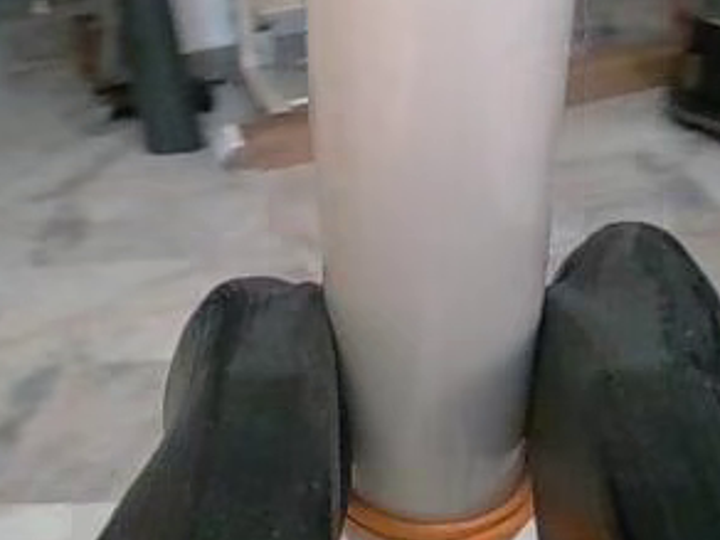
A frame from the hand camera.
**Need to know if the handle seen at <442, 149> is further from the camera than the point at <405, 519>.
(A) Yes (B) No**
B

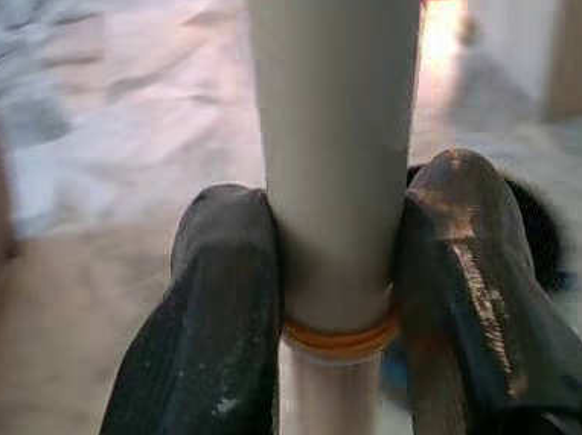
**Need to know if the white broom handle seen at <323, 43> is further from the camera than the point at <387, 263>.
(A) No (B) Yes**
A

